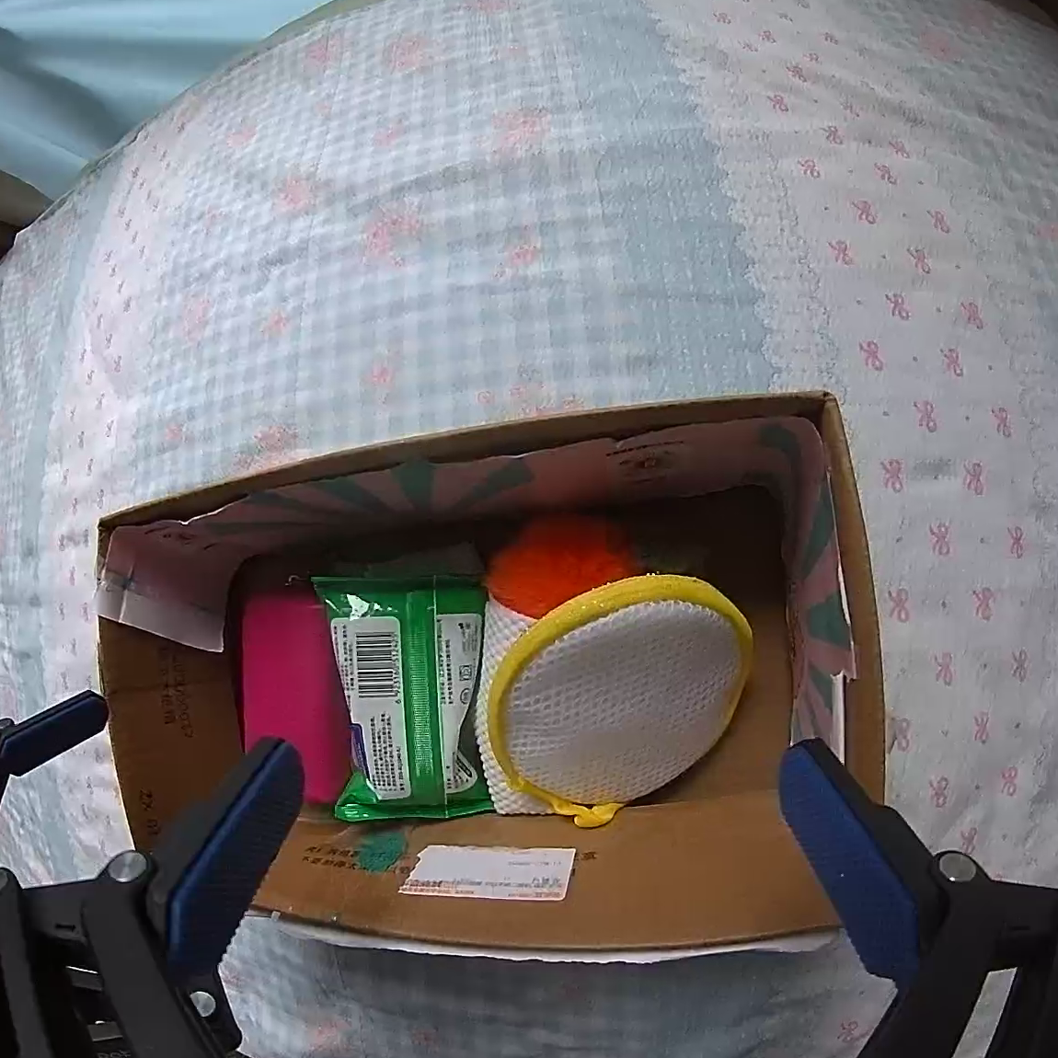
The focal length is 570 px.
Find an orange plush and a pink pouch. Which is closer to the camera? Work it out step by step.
Orange plush: pixel (562, 556), depth ≈ 20.5 cm
Pink pouch: pixel (283, 693), depth ≈ 24.5 cm
Comparison: 20.5 < 24.5
Answer: orange plush
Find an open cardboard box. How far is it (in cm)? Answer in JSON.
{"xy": [186, 720], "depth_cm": 25.6}
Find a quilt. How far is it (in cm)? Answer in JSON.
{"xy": [442, 232], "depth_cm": 28.3}
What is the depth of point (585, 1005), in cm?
24.8
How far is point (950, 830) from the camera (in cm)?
20.8
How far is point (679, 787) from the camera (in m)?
0.244
